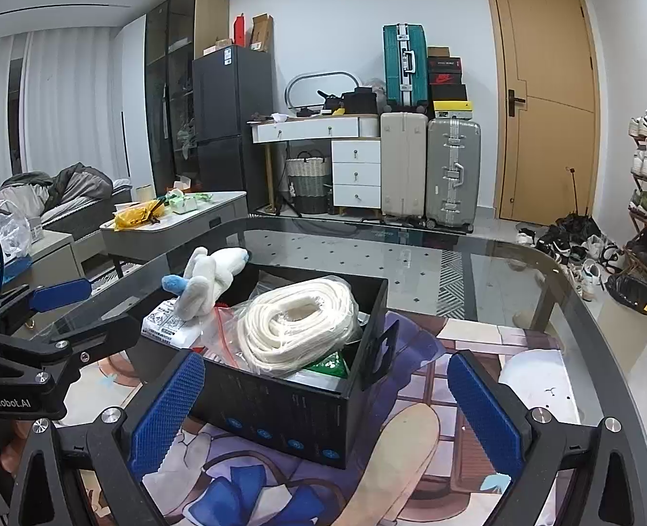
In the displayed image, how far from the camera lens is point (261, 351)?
0.554 feet

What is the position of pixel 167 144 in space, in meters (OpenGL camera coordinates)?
(-1.545, 1.181, -2.489)

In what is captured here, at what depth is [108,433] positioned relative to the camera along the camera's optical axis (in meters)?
0.051

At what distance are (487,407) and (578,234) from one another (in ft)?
7.366

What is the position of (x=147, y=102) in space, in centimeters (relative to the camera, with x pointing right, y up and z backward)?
(-182.2, 167.4, -234.1)

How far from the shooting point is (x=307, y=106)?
2.142 m

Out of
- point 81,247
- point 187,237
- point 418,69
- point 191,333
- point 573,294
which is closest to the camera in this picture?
point 191,333

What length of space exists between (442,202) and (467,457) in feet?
6.067

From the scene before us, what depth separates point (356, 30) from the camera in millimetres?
1840

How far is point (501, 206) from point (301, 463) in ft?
8.084

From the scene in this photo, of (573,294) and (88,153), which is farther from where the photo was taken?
(88,153)

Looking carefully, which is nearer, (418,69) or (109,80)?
(418,69)

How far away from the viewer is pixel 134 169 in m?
2.719

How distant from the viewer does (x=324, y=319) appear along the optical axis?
175 millimetres

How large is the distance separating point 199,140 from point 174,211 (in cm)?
146.4

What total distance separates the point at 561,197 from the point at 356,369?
8.512 feet

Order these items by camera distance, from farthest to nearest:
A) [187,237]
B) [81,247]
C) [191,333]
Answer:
[81,247], [187,237], [191,333]

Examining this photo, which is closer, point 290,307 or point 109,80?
point 290,307

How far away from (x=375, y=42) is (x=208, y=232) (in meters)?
2.177

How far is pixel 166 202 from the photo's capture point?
3.940 ft

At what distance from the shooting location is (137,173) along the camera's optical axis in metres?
2.735

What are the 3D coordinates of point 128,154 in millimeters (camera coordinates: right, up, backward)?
(-2209, 1235, -2664)

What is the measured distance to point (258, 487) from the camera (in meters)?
0.139
